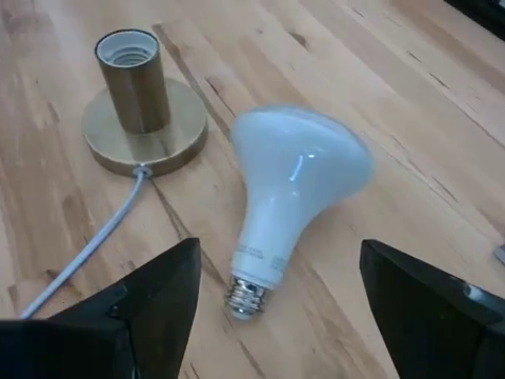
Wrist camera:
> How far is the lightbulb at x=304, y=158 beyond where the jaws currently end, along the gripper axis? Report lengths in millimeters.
87
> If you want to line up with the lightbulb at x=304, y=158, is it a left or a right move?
right
